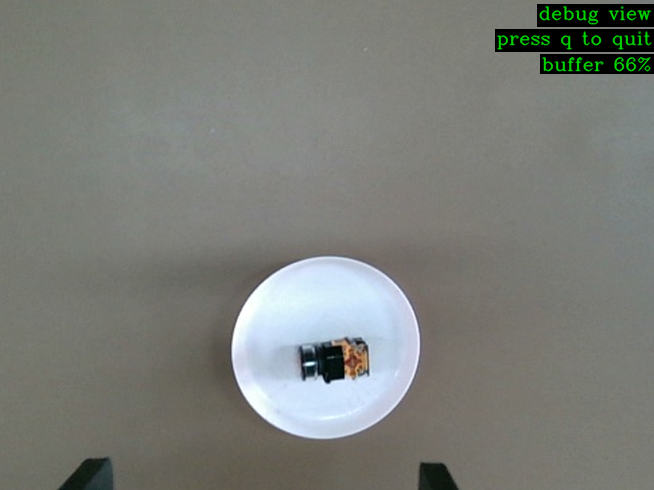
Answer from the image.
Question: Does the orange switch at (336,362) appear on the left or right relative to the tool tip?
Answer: right

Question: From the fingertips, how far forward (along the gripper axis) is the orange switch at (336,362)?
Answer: 13.0 in

